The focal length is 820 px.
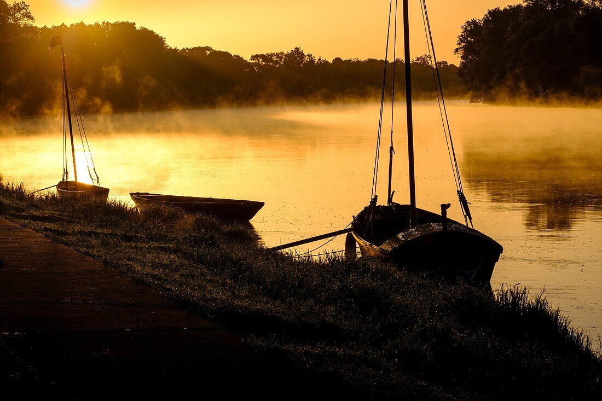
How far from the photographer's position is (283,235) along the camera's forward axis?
2166 cm

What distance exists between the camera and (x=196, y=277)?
1066 cm

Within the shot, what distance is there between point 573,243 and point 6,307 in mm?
14743

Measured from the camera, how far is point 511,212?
2525 cm

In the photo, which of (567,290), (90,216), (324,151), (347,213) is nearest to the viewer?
(567,290)

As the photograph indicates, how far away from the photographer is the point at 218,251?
13.3 meters

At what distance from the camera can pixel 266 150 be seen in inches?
2280

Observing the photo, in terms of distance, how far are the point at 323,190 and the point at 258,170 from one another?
9.62 metres

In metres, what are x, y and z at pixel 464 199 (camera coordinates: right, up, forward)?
(3.45, 0.01, 17.25)

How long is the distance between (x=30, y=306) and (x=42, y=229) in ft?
19.5

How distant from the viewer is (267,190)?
3231 centimetres

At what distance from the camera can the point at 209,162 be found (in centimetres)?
4741

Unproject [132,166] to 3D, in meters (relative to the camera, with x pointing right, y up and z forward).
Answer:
(-9.65, 1.94, 46.84)

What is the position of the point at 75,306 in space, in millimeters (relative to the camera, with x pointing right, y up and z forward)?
(-2211, -1037, 8047)

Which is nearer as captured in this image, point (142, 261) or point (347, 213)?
point (142, 261)

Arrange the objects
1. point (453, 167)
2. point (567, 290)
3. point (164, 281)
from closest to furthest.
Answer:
point (164, 281) < point (567, 290) < point (453, 167)

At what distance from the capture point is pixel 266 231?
73.6 feet

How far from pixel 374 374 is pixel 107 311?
9.11 ft

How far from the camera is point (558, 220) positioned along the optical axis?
23.4 metres

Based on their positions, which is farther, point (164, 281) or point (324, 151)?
point (324, 151)

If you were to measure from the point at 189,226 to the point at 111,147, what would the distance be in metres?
48.4

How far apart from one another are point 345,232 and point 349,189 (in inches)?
528

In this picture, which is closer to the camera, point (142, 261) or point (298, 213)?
point (142, 261)
